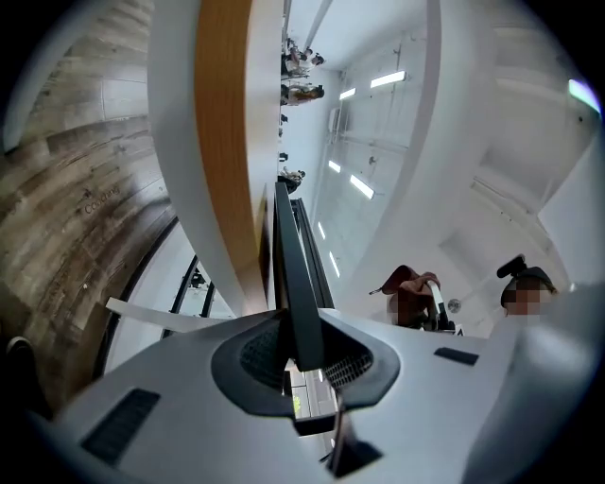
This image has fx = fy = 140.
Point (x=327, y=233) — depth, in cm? 687.0 centimetres
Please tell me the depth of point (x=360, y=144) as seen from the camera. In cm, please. 408.7 centimetres
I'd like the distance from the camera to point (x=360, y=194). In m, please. 4.483 metres
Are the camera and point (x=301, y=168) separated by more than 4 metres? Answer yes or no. yes
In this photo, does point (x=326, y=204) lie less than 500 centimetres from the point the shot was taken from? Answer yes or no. no
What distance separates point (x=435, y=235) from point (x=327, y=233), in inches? 200.7 inches
